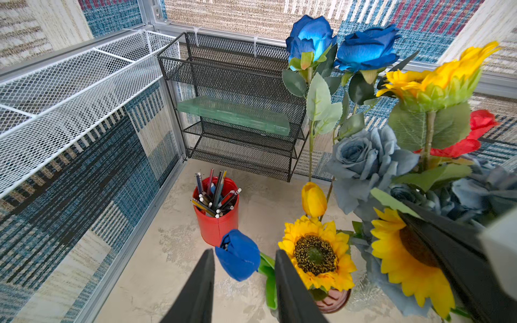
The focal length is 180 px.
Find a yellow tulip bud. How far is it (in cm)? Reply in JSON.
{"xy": [313, 195], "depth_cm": 24.1}
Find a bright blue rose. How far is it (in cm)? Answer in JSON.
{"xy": [365, 52], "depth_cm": 20.8}
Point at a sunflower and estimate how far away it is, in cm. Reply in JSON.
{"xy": [315, 247], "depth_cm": 23.7}
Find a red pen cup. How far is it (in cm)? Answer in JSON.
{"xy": [214, 228], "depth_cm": 40.4}
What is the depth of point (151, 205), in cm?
60.2
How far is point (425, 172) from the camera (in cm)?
18.0
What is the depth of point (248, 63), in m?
0.44
